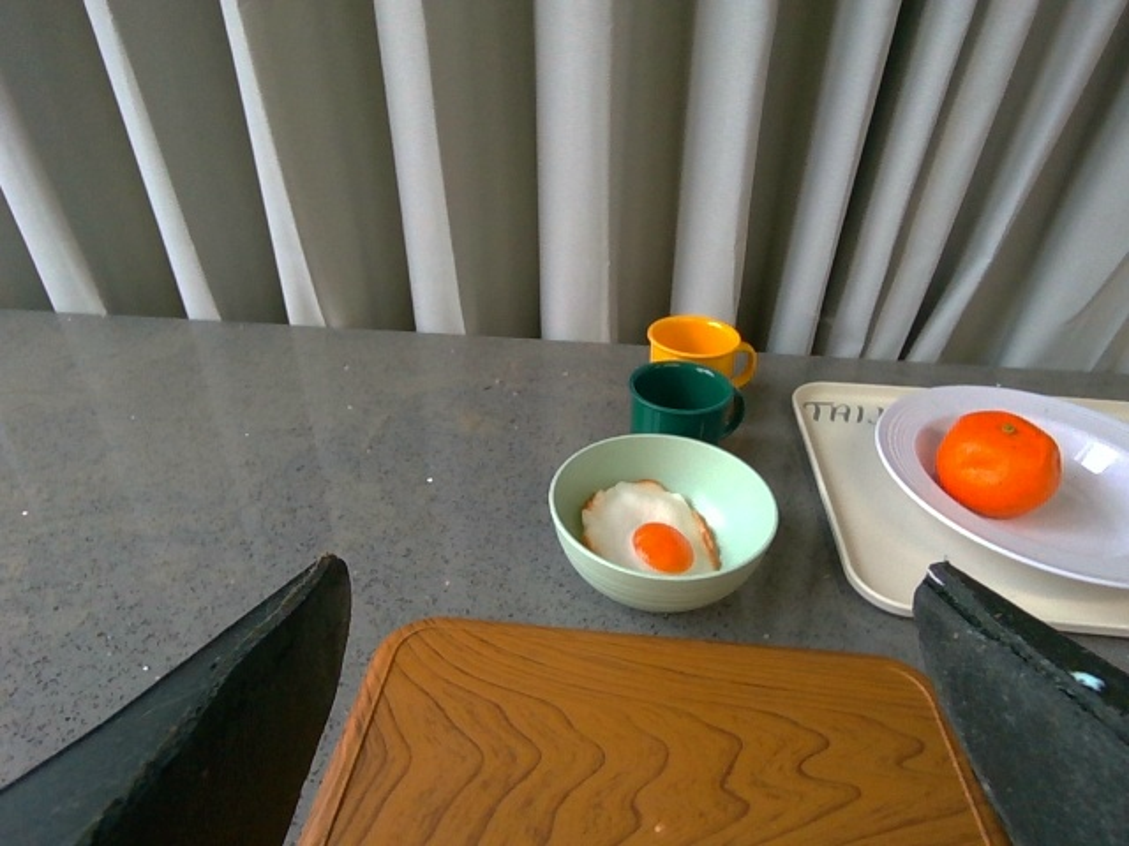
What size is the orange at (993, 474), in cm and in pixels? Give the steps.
Physical size ≈ 7.1 cm
Edges: (975, 511), (1022, 418)
Size in the image = √((1022 - 975)² + (511 - 418)²) = 104 px
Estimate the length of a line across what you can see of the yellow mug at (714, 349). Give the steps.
Physical size ≈ 9.6 cm
Edges: (650, 329), (756, 362)
Size in the image = √((756 - 650)² + (362 - 329)²) = 111 px
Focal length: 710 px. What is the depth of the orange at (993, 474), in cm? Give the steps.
Distance = focal length · physical size / size in the image = 710 · 7.1 / 104 = 48.5 cm
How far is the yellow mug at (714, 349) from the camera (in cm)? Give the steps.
Distance = focal length · physical size / size in the image = 710 · 9.6 / 111 = 61.4 cm
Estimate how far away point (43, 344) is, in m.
0.70
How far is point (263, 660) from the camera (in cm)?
7.6
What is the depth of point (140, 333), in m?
0.72
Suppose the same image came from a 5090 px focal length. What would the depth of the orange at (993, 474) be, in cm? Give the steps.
Distance = focal length · physical size / size in the image = 5090 · 7.1 / 104 = 347.5 cm
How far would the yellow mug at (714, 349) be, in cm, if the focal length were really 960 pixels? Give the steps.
Distance = focal length · physical size / size in the image = 960 · 9.6 / 111 = 83.0 cm
